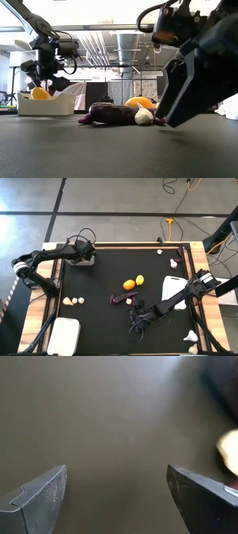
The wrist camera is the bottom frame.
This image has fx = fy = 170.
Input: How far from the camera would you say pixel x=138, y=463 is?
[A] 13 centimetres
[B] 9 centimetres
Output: A
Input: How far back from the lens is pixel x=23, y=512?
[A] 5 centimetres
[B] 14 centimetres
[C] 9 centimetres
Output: A
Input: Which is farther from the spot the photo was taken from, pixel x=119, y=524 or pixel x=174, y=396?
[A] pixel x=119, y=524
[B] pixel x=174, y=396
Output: B
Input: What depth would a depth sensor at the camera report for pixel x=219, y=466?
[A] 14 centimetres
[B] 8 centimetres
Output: A
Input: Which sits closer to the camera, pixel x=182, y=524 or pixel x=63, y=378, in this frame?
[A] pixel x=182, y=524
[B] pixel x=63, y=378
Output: A
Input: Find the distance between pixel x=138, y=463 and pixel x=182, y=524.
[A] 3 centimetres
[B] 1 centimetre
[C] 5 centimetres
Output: C
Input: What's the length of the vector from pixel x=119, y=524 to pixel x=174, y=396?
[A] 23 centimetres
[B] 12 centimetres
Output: B
